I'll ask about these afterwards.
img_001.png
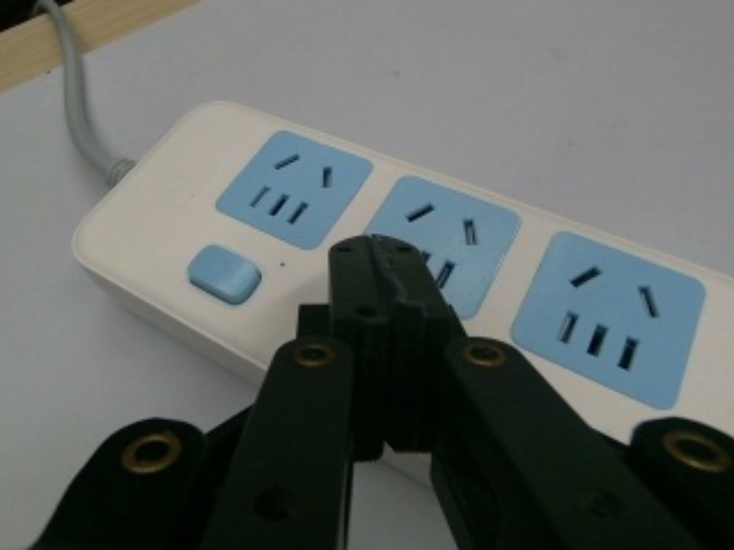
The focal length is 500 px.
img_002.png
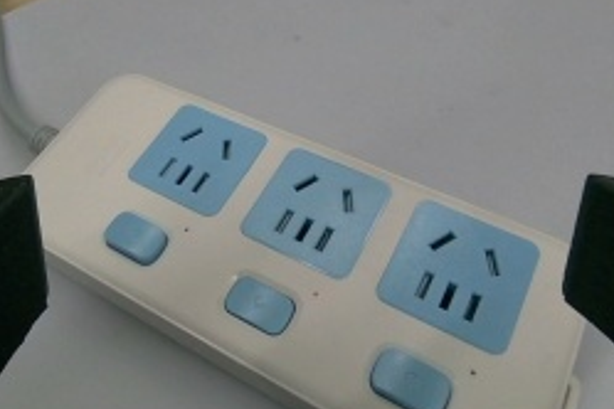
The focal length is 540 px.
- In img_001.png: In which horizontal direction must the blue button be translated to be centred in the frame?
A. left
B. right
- B. right
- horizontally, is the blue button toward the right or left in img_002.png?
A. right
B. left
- A. right
